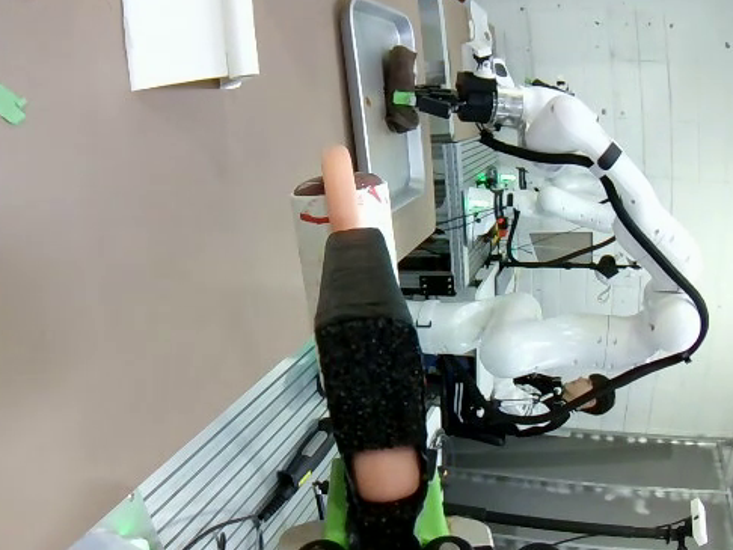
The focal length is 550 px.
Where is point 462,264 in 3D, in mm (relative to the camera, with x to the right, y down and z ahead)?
(400, -46, 2265)

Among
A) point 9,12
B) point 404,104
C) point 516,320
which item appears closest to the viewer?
point 9,12

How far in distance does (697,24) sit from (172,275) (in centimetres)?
381.8

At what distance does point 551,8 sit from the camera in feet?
10.786

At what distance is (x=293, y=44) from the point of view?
0.664 metres

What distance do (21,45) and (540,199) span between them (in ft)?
6.566

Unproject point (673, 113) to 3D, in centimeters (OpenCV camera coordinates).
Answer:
(207.0, -111.5, 319.4)

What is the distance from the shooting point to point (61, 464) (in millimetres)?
363

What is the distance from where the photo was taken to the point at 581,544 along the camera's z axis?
3032 millimetres

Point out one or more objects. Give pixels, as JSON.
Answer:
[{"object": "roller", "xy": [337, 201]}]

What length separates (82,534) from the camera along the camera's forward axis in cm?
37.2

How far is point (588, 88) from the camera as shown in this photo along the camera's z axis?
3.370 meters

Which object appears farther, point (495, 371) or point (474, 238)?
point (474, 238)

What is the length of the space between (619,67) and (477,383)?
241.2 centimetres

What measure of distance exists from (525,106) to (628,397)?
367.5cm

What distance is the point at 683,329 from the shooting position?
2.807 ft

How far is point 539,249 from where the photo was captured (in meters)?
2.933

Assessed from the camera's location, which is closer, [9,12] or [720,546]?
[9,12]
